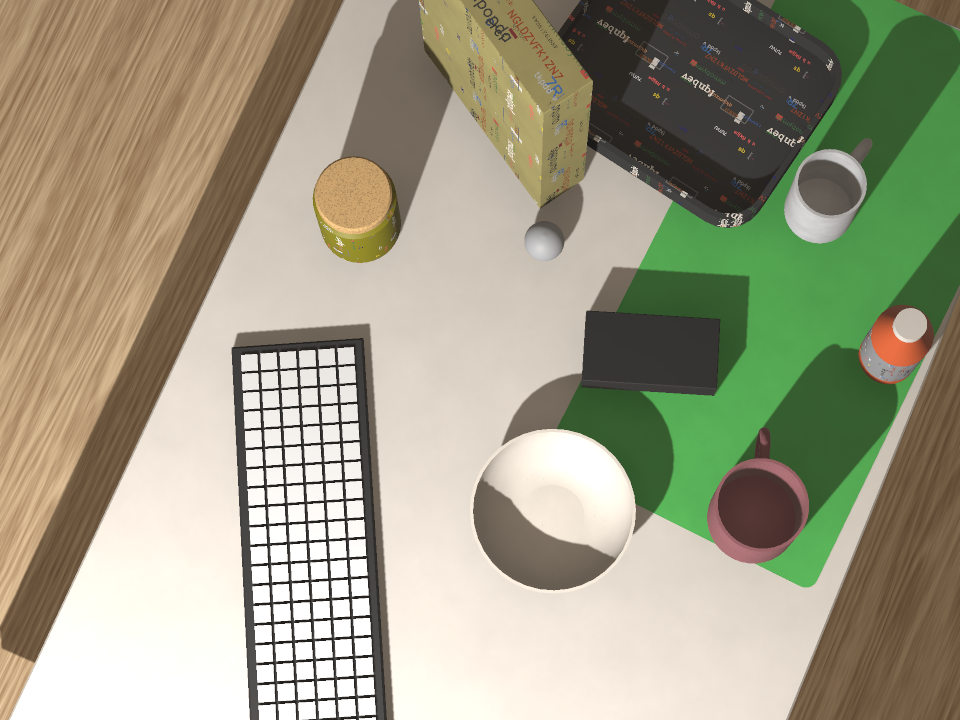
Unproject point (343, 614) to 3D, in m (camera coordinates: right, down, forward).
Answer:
(-0.131, 0.244, 2.340)

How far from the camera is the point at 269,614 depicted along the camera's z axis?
2341mm

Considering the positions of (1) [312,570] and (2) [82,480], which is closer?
(1) [312,570]

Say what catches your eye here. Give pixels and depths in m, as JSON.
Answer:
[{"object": "keyboard", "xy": [308, 532], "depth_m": 2.359}, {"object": "mug", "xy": [758, 507], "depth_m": 2.367}]

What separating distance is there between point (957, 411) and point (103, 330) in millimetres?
1124

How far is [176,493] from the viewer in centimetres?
238.3

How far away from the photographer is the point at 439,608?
235.7cm

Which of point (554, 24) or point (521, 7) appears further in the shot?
point (554, 24)

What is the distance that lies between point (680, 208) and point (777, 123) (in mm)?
131

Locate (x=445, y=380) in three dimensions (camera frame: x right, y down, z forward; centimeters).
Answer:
(-3.4, 2.0, 240.2)

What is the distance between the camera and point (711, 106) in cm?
245.0

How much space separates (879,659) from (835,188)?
2.930 ft

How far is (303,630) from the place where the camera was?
2.337 meters

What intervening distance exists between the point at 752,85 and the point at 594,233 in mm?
221

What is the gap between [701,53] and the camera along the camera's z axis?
8.077ft

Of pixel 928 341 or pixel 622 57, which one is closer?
pixel 928 341

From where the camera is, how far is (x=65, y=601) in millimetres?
2363

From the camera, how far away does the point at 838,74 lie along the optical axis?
7.959 ft
